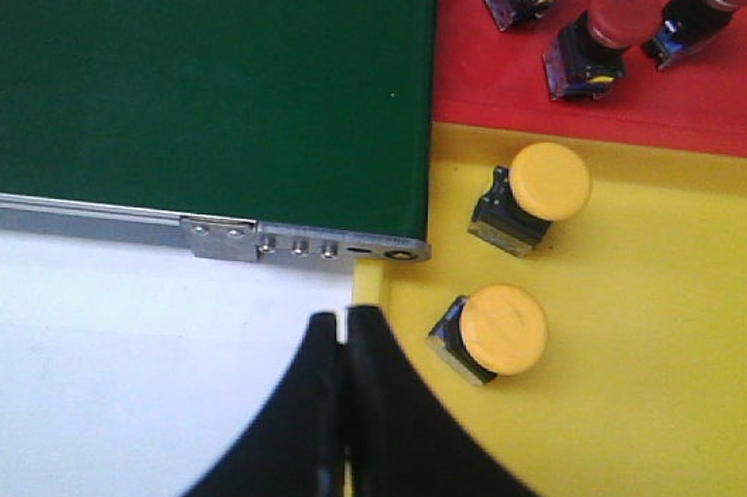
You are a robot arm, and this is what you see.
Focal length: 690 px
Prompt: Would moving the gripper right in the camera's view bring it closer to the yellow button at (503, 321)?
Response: yes

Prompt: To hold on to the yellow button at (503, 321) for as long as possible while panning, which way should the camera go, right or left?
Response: right

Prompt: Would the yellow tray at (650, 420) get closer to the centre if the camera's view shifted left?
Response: no

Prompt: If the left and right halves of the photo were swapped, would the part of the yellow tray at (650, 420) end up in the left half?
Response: yes

